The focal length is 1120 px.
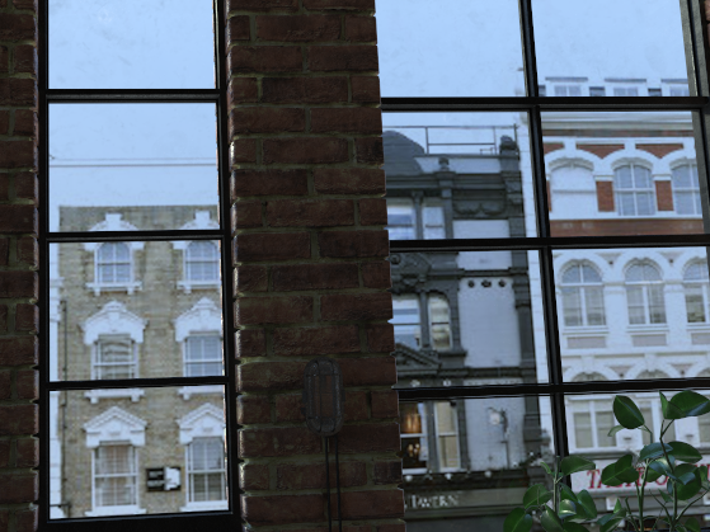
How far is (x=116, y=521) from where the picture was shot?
2241mm

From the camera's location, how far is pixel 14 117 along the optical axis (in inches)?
87.0

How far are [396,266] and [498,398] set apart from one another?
1.25ft

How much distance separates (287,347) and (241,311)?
0.38 ft

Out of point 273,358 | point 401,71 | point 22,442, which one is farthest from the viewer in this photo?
point 401,71

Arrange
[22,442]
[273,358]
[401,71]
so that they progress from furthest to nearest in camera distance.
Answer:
[401,71], [273,358], [22,442]

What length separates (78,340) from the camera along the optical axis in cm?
231

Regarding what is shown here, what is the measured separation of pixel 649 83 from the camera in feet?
9.27

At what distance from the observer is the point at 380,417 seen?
7.47 ft

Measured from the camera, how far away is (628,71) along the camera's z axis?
111 inches

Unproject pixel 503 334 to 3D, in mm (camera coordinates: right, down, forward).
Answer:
(344, 158, 2661)

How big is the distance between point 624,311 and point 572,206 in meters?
0.28

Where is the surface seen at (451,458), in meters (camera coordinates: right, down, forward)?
(0.22, 0.44, 2.60)

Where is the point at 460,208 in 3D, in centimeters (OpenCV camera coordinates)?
(25, -14, 268)

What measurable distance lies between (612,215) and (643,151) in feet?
0.60

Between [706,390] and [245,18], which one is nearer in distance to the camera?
[245,18]

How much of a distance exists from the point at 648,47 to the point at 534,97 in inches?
13.8

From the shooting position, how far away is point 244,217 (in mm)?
2272

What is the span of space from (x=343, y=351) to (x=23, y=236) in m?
0.68

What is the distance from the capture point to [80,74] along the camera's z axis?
2383 mm

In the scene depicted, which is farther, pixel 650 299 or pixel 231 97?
pixel 650 299

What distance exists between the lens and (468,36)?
2.74 meters
